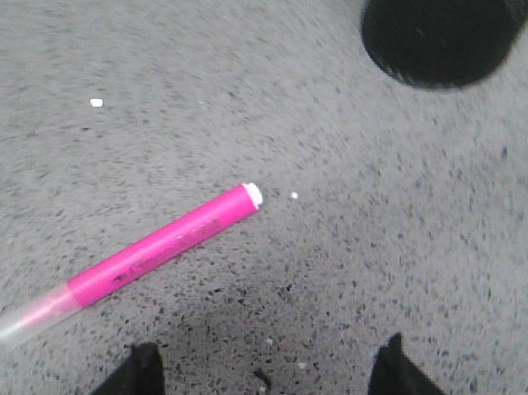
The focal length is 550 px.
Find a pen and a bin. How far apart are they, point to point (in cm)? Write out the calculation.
Pen: pixel (152, 254), depth ≈ 25.2 cm
Bin: pixel (445, 26), depth ≈ 25.3 cm
Difference in the image plane ≈ 17.0 cm
Depth difference = 25.3 - 25.2 = 0.1 cm
Total distance = sqrt(difference in the image plane^2 + depth difference^2) = sqrt(17.0^2 + 0.1^2) = 17.0 cm
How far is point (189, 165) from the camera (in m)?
0.281
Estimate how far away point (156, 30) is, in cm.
30.9
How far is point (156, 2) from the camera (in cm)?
31.6
